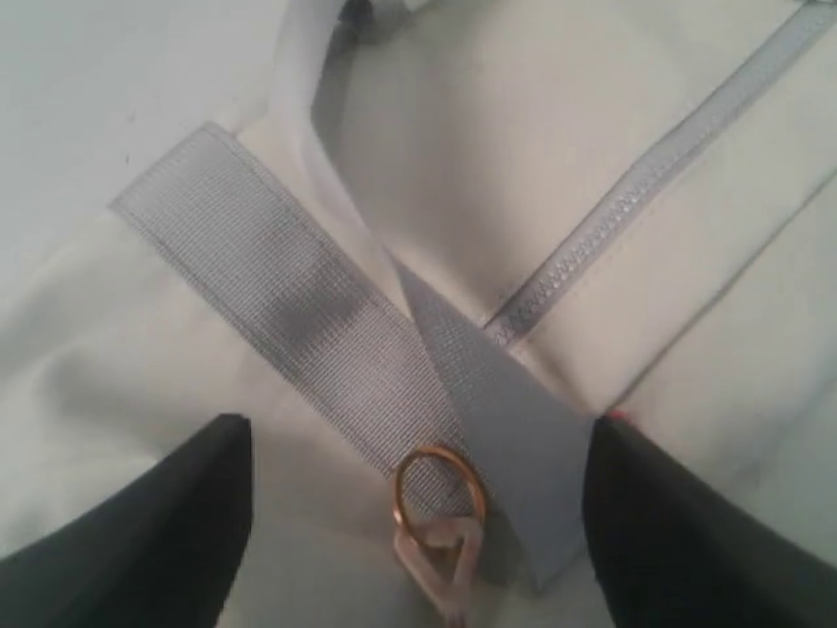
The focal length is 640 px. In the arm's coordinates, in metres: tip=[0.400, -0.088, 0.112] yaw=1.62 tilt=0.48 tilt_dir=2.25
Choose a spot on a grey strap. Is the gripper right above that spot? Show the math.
Grey strap: at (288, 308)
Going straight down, the gripper lands at: (334, 382)
Gap right in the image: about -0.011 m
Gap up in the image: about 0.021 m
Image right, in the arm's axes = (cos(yaw), sin(yaw)) = (cos(1.62), sin(1.62)) = (-0.049, 0.999)
Image up, in the arm's axes = (-sin(yaw), cos(yaw)) = (-0.999, -0.049)
Move = gap right * image right + gap up * image up = -0.011 * (-0.049, 0.999) + 0.021 * (-0.999, -0.049) = (-0.020, -0.012) m
Target = tip + move = (0.400, -0.088) + (-0.020, -0.012) = (0.380, -0.100) m
Distance to move = sqrt((-0.020)^2 + (-0.012)^2) = 0.023 m
Lined up (within 0.02 m)? 0.023 >= 0.02, so no
